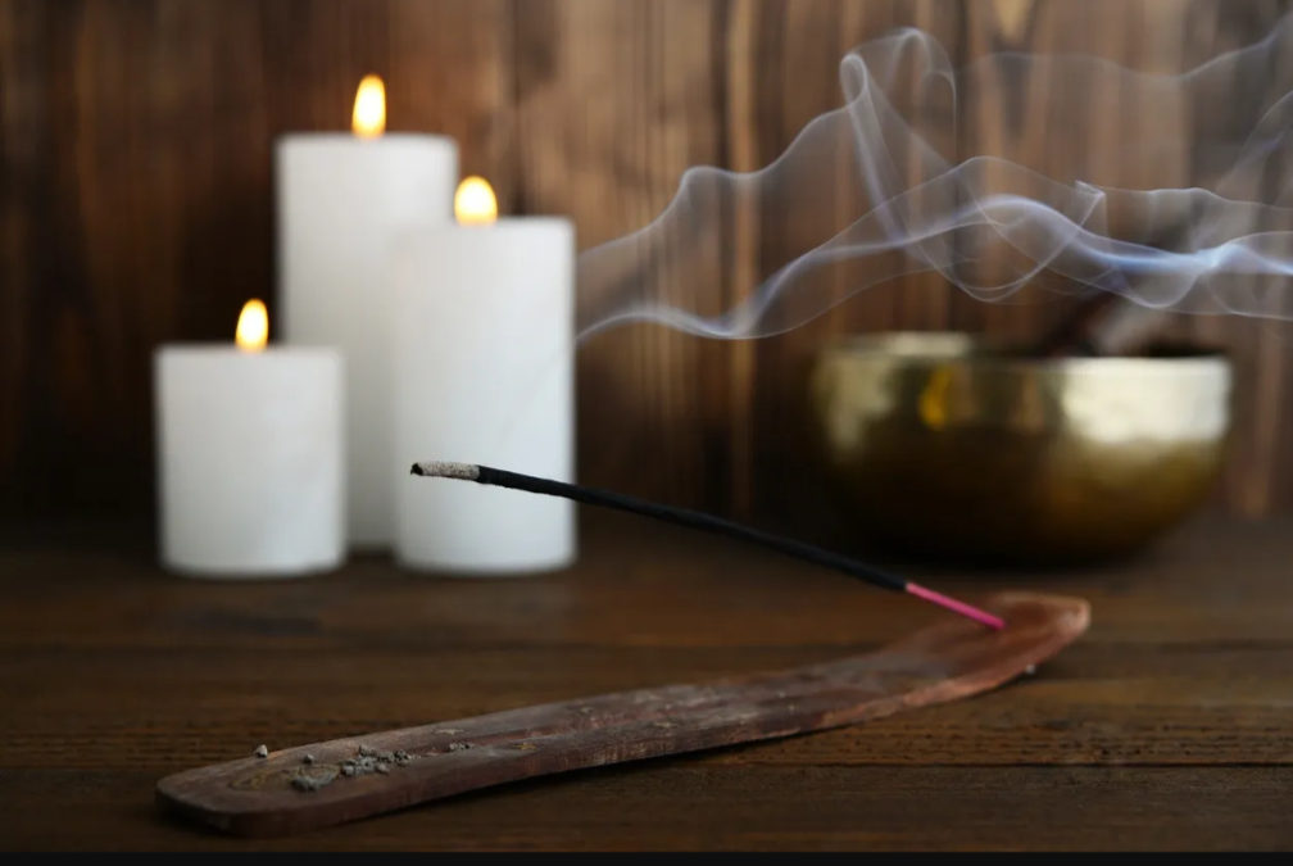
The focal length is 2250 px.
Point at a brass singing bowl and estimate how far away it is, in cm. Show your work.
Location: (1015, 447)
Endpoints: (813, 435), (1221, 454)
Size in pixels = sqrt((1221 - 813)**2 + (454 - 435)**2) = 408 px
Real size ~ 13.6 cm
Depth = focal length * real size / size in pixels = 2250 * 13.6 / 408 = 75.0 cm
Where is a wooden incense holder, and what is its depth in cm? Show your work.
Location: (622, 729)
Endpoints: (163, 807), (1081, 633)
Size in pixels = sqrt((1081 - 163)**2 + (807 - 633)**2) = 934 px
Real size ~ 22.3 cm
Depth = focal length * real size / size in pixels = 2250 * 22.3 / 934 = 53.7 cm
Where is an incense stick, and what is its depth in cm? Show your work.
Location: (702, 524)
Endpoints: (413, 467), (1002, 622)
Size in pixels = sqrt((1002 - 413)**2 + (622 - 467)**2) = 609 px
Real size ~ 15.4 cm
Depth = focal length * real size / size in pixels = 2250 * 15.4 / 609 = 56.9 cm
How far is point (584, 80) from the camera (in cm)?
87.5
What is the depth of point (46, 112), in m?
0.869
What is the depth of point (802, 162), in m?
0.880
